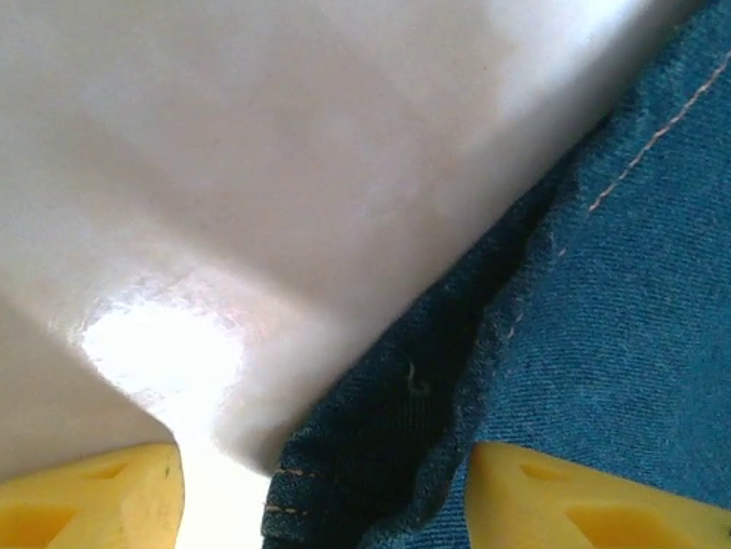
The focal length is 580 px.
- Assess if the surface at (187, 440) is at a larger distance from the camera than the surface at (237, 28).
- yes
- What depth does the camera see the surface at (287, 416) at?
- 9.6 cm
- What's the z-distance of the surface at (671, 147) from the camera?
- 10.0 cm
